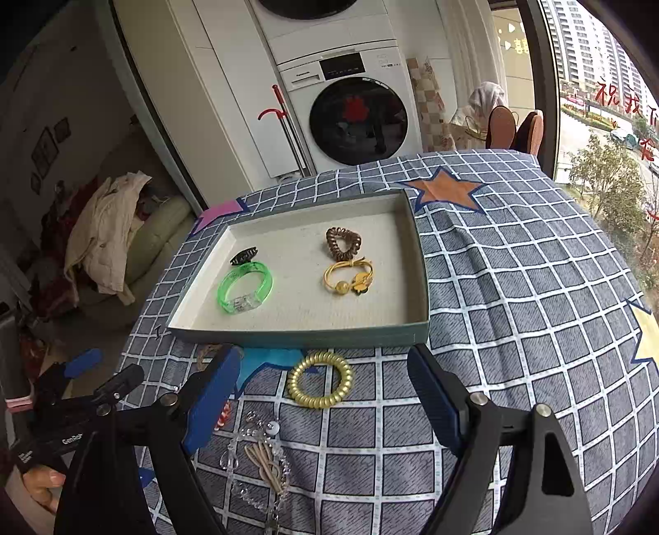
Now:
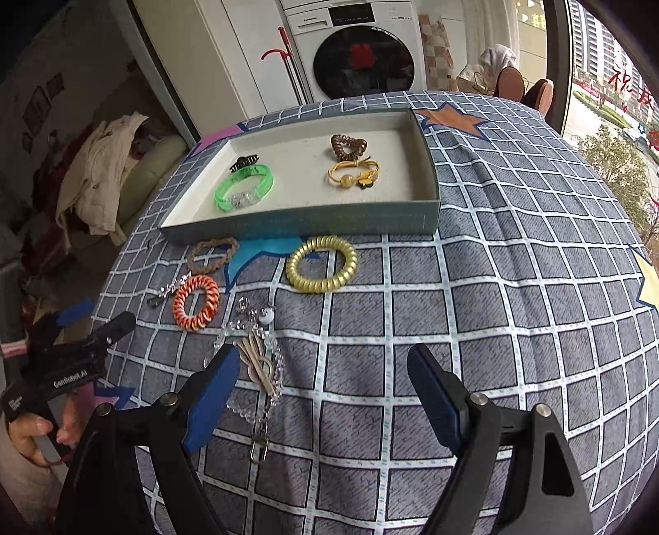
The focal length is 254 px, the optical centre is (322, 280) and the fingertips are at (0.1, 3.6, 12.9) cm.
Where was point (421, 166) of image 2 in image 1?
[415, 265]
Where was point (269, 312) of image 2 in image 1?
[275, 425]
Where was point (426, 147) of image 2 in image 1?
[419, 242]
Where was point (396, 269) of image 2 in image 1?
[388, 384]
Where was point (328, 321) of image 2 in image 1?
[326, 433]
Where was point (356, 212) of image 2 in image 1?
[351, 334]
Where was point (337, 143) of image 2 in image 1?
[332, 240]
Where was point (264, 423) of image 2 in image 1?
[275, 513]
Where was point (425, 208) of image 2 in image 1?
[415, 329]
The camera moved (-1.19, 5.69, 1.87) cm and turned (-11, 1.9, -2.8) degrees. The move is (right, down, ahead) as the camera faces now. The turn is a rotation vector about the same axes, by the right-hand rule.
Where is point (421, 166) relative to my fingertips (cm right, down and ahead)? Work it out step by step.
In image 1: (415, 265)
Lens distortion: too large to triangulate
Estimated depth ≈ 22.9 cm
Right of the camera ≈ 10.2 cm
Down from the camera ≈ -11.9 cm
From the fingertips = (right, down, depth) - fingertips = (10.2, -11.9, 22.9) - (0.1, 3.6, 12.9) = (10.1, -15.5, 10.0) cm
Between the fingers? no
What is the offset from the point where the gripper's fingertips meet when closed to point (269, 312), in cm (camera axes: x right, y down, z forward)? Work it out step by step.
In image 1: (275, 425)
Lens distortion: too large to triangulate
Estimated depth ≈ 18.0 cm
Right of the camera = (x - centre x) · depth / focal length = (269 - 322) · 18.0 / 254 = -3.8 cm
Down from the camera = (y - centre y) · depth / focal length = (312 - 280) · 18.0 / 254 = 2.3 cm
From the fingertips = (right, down, depth) - fingertips = (-3.8, 2.3, 18.0) - (0.1, 3.6, 12.9) = (-3.9, -1.3, 5.1) cm
Between the fingers? no
